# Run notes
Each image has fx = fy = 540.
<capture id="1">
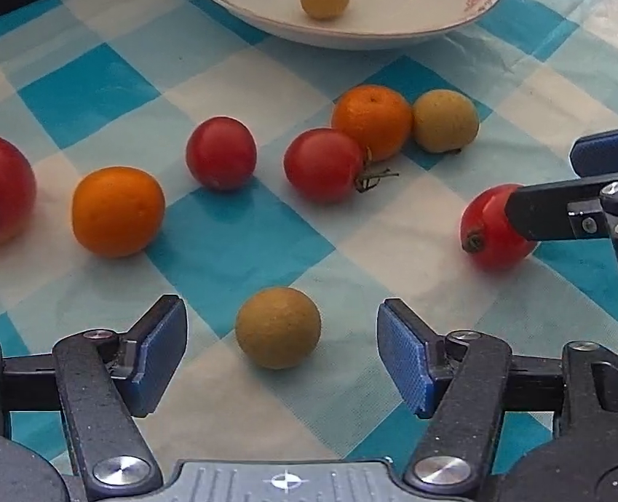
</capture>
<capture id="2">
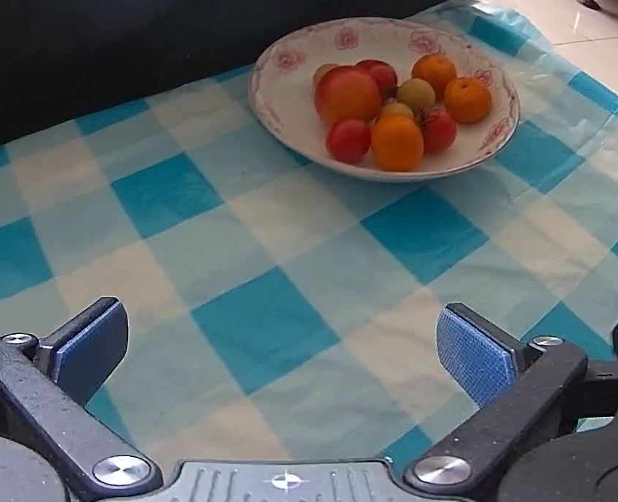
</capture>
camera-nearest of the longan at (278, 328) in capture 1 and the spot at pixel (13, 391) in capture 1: The spot at pixel (13, 391) in capture 1
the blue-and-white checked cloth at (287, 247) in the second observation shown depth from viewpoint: 305 millimeters
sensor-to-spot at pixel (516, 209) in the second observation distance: 325 millimeters
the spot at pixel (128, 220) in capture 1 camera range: 179 millimeters
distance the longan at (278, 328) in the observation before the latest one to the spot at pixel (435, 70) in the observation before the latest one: 167 millimeters
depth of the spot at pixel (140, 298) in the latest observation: 277 millimeters
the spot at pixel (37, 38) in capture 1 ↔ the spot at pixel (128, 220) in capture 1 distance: 163 millimeters
